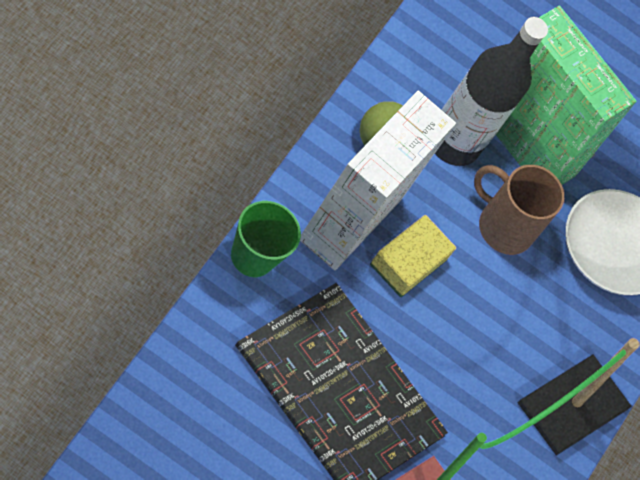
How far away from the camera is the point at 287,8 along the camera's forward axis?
15.470 feet

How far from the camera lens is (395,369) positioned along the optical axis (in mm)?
3514

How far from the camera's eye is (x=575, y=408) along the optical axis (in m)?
3.563

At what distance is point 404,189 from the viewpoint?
11.643ft

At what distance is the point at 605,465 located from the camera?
451.0 centimetres

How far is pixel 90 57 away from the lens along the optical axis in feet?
14.956

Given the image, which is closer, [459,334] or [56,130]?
[459,334]

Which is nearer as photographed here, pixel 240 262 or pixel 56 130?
pixel 240 262

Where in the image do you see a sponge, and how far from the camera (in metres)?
[412, 256], 3.564 metres

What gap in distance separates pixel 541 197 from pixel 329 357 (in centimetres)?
37.2

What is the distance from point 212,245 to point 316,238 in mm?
947

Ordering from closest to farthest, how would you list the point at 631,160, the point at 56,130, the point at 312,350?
the point at 312,350 → the point at 631,160 → the point at 56,130

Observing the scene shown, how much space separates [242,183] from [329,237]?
103.2 cm

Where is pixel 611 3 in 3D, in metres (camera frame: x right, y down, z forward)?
(0.405, -0.328, 3.883)

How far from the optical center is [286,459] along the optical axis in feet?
11.244

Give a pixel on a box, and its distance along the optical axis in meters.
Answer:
(565, 103), 3.574 meters

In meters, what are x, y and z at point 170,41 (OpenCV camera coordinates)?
(-0.247, -0.328, 4.618)

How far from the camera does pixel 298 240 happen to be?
136.82 inches

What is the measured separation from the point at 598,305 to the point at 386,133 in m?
0.427
